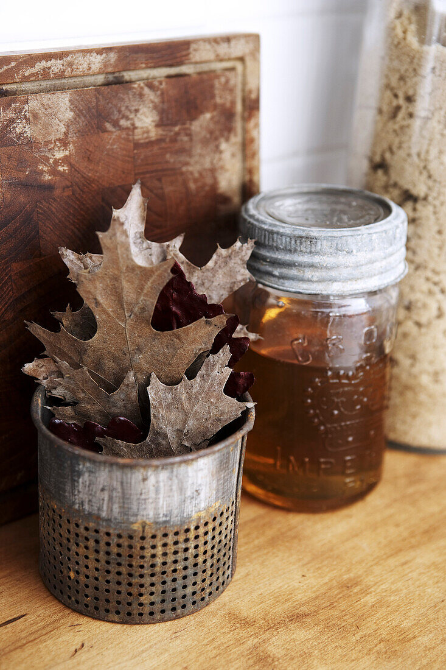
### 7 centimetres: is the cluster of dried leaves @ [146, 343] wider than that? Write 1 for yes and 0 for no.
1

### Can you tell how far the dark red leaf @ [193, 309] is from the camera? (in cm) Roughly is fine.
45 centimetres

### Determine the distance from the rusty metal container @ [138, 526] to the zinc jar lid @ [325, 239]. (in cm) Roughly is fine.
15 centimetres

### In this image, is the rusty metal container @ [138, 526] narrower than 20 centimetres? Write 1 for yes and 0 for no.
1

